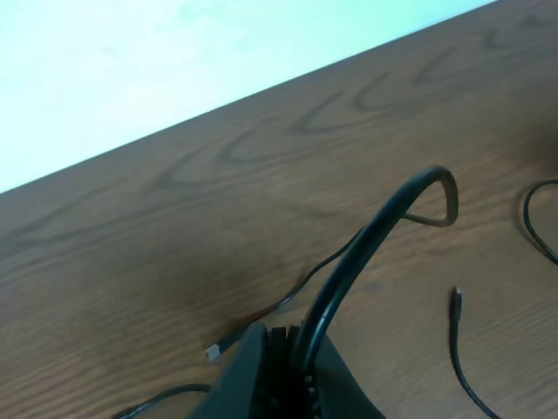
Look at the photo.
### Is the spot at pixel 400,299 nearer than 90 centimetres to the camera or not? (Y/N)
Y

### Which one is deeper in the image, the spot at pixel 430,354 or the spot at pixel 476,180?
the spot at pixel 476,180

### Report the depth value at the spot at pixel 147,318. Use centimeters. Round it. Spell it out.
forty centimetres

